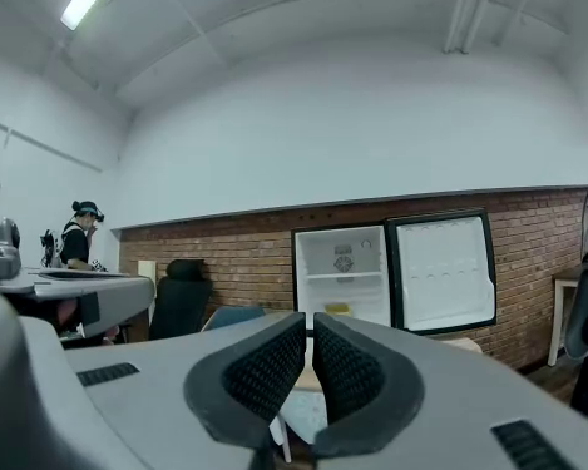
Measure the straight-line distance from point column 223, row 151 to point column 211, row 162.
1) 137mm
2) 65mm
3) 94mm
1)
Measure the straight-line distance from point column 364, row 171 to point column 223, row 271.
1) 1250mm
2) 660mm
1)
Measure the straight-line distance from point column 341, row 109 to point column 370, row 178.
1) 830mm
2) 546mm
2)
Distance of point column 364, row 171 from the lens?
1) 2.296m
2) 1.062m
2)
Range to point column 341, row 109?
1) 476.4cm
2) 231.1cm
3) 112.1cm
3)
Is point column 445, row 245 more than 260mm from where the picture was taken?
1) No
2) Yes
2)
